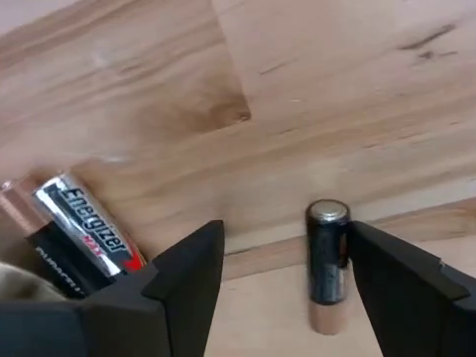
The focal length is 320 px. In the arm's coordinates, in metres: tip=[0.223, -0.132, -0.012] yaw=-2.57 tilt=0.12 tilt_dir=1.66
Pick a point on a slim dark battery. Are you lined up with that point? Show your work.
Slim dark battery: at (325, 263)
Spot straight below the gripper: (290, 219)
Gap right in the image: about 0.013 m
Gap up in the image: about -0.012 m
Image right, in the arm's axes = (cos(yaw), sin(yaw)) = (cos(-2.57), sin(-2.57)) = (-0.841, -0.541)
Image up, in the arm's axes = (-sin(yaw), cos(yaw)) = (0.541, -0.841)
Move = gap right * image right + gap up * image up = 0.013 * (-0.841, -0.541) + (-0.012) * (0.541, -0.841) = (-0.017, 0.003) m
New position = tip + move = (0.223, -0.132) + (-0.017, 0.003) = (0.206, -0.129) m
Length of the move = sqrt((-0.017)^2 + 0.003^2) = 0.017 m
Lined up (within 0.02 m)? 0.017 < 0.02, so yes
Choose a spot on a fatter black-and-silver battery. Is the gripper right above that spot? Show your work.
Fatter black-and-silver battery: at (71, 236)
Spot straight below the gripper: (290, 219)
Gap right in the image: about -0.078 m
Gap up in the image: about -0.002 m
Image right, in the arm's axes = (cos(yaw), sin(yaw)) = (cos(-2.57), sin(-2.57)) = (-0.841, -0.541)
Image up, in the arm's axes = (-sin(yaw), cos(yaw)) = (0.541, -0.841)
Move = gap right * image right + gap up * image up = -0.078 * (-0.841, -0.541) + (-0.002) * (0.541, -0.841) = (0.065, 0.044) m
New position = tip + move = (0.223, -0.132) + (0.065, 0.044) = (0.288, -0.088) m
Length of the move = sqrt(0.065^2 + 0.044^2) = 0.078 m
Lined up (within 0.02 m)? 0.078 >= 0.02, so no
